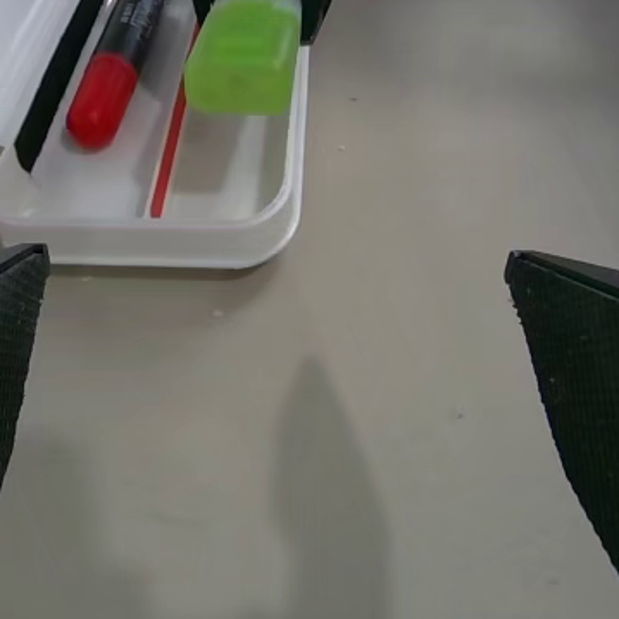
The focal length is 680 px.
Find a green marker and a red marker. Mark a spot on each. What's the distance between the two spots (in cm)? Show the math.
Green marker: at (249, 38), depth ≈ 16.8 cm
Red marker: at (126, 42), depth ≈ 21.1 cm
Gap in the image plane ≈ 3.9 cm
Depth gap = 21.1 − 16.8 = 4.3 cm
Distance = √(gap in the image plane² + depth gap²) = √(3.9² + 4.3²) = 5.8 cm
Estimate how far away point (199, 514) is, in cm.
12.8
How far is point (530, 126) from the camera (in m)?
0.20
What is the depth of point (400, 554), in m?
0.12
